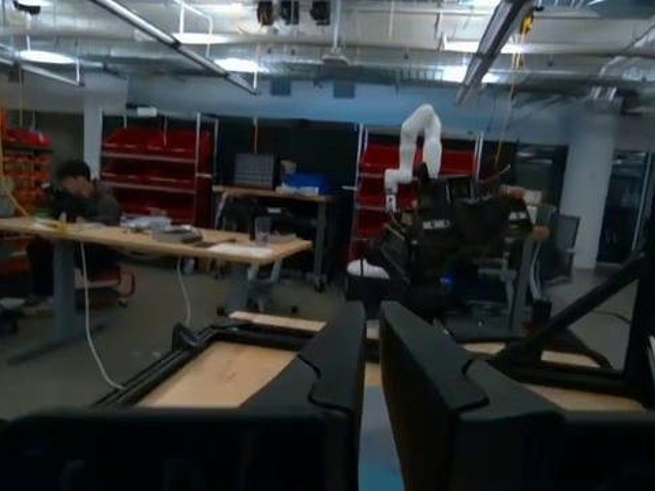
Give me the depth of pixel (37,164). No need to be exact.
339 centimetres
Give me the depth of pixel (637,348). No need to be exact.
69 centimetres
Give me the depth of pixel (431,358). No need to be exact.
7 centimetres
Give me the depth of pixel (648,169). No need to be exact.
453 centimetres
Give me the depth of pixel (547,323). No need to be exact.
74 centimetres
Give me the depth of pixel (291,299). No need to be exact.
393 centimetres
